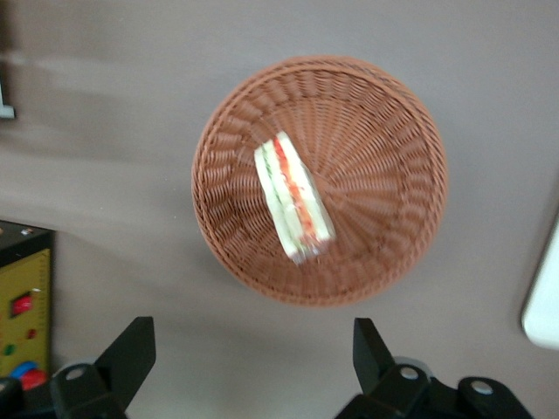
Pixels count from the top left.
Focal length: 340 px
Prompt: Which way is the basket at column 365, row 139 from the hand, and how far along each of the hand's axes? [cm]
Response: 11.6 right, 10.1 up, 27.2 forward

